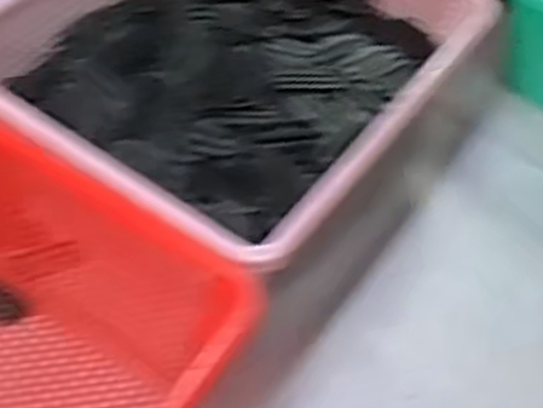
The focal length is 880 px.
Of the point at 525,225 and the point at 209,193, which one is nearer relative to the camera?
the point at 209,193

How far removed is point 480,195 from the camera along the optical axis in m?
0.747

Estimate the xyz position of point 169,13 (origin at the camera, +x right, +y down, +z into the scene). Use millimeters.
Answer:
(-89, -167, 762)

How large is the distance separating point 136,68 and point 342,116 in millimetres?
174

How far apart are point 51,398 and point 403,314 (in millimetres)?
272

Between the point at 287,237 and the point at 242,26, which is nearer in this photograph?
the point at 287,237

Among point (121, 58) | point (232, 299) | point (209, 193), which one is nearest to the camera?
point (232, 299)

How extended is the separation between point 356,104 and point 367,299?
16.2 cm

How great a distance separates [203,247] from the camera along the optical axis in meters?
0.539

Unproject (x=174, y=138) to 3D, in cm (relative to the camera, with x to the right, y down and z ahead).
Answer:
(-7.5, -5.1, 67.7)

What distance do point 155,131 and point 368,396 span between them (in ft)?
0.834

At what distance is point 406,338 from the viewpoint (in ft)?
2.226

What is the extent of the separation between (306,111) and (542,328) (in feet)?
0.809

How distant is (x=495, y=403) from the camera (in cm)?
65.0

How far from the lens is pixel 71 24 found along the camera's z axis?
2.370 feet

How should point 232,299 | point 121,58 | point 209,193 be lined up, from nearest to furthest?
point 232,299, point 209,193, point 121,58

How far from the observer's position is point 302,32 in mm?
769

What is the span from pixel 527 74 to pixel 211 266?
0.568m

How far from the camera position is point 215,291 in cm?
53.5

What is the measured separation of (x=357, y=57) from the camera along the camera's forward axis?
2.504 feet

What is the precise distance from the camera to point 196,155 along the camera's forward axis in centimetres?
67.0

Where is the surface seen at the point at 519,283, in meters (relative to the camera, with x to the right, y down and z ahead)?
(0.195, 0.062, 0.704)

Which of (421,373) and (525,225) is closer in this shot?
(421,373)
